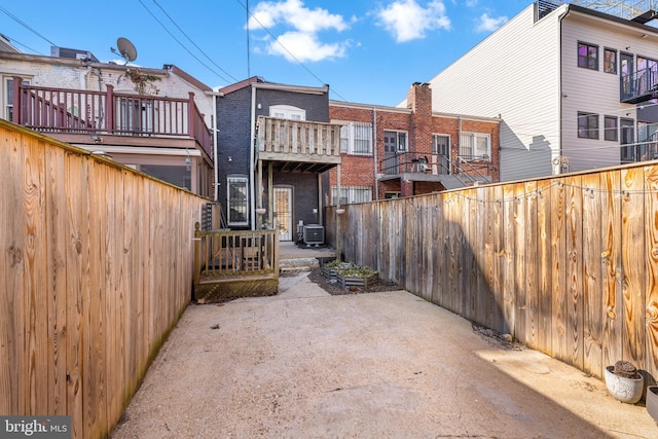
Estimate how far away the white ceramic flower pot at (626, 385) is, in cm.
232.2
